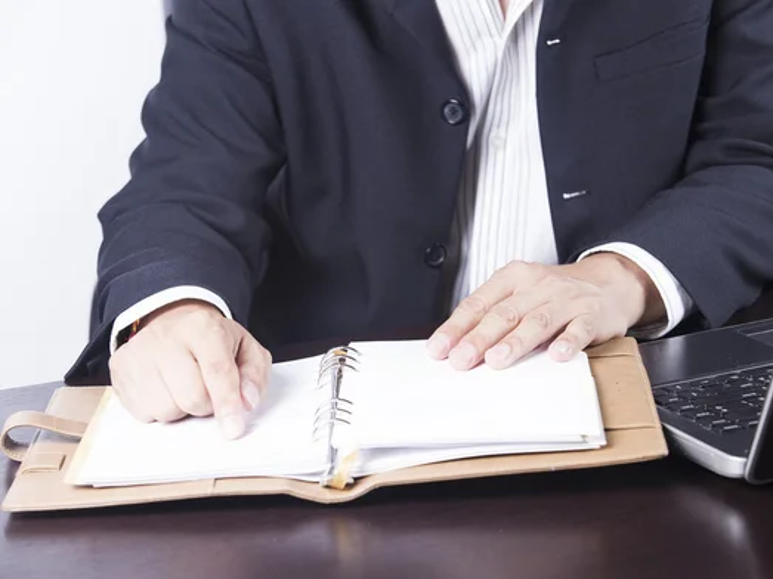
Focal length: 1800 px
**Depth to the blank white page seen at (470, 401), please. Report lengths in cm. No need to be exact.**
Maybe 107 centimeters.

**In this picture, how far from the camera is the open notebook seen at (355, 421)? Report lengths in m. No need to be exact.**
Close to 1.05 meters.

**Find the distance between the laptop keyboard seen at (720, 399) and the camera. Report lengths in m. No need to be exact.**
The camera is 1.09 meters from the laptop keyboard seen at (720, 399).

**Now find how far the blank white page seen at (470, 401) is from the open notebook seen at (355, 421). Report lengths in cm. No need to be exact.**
Somewhere around 7 centimeters.

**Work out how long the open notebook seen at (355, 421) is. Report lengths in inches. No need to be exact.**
Maybe 12 inches.

